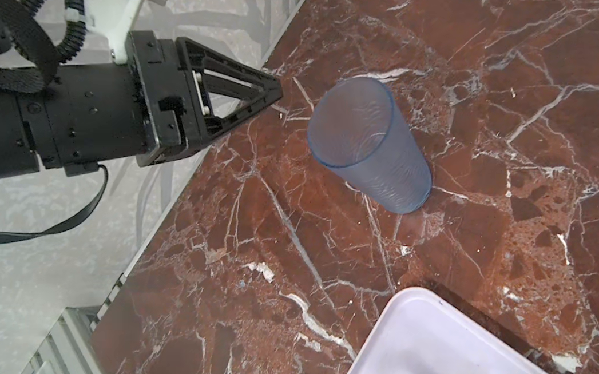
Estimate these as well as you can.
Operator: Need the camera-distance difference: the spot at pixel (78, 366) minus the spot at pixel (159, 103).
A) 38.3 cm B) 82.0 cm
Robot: A
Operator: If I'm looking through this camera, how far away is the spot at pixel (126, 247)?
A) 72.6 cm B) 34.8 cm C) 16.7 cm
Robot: A
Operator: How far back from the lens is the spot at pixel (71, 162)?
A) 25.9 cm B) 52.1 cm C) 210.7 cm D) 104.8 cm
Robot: A
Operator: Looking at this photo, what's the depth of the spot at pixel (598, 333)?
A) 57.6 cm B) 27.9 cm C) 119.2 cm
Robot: B
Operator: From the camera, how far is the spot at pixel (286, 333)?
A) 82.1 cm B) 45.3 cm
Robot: B
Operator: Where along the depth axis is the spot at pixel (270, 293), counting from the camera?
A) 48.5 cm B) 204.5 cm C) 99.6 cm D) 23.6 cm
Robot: A
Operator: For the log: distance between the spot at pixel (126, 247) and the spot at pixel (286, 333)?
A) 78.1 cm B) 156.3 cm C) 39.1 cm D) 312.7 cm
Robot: C
